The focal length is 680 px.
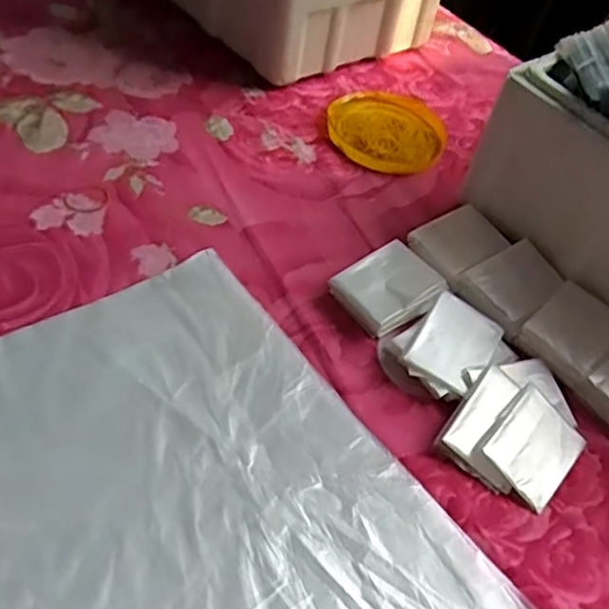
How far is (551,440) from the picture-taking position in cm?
51.2

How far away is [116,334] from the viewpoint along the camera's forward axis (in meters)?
0.536

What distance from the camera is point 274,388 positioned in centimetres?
52.0

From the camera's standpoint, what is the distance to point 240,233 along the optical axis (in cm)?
64.5

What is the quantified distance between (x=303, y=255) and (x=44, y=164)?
10.56 inches

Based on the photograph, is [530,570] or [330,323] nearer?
[530,570]

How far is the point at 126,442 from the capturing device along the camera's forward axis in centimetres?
47.3

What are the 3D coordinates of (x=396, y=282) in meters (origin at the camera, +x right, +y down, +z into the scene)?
(0.080, -0.019, 0.588)

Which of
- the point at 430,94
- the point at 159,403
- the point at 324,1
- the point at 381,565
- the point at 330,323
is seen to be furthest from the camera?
the point at 430,94

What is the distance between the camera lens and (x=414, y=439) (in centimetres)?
51.0

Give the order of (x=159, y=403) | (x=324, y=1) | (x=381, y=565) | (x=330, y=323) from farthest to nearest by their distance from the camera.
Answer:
(x=324, y=1) > (x=330, y=323) > (x=159, y=403) > (x=381, y=565)

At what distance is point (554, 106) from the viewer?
0.561m

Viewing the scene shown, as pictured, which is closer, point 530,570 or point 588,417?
point 530,570

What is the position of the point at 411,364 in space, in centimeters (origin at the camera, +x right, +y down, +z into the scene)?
(8.5, 4.8, 53.3)

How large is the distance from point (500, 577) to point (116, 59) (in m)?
0.682

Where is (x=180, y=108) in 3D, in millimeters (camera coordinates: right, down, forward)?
(-136, -215, 766)

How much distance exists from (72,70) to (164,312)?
36.6 centimetres

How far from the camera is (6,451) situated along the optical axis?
0.461 metres

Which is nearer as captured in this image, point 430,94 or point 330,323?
point 330,323

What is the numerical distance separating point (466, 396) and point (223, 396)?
0.188 metres

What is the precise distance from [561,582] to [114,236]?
45.6cm

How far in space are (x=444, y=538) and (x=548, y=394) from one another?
0.531 ft

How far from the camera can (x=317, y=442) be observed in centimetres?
49.6
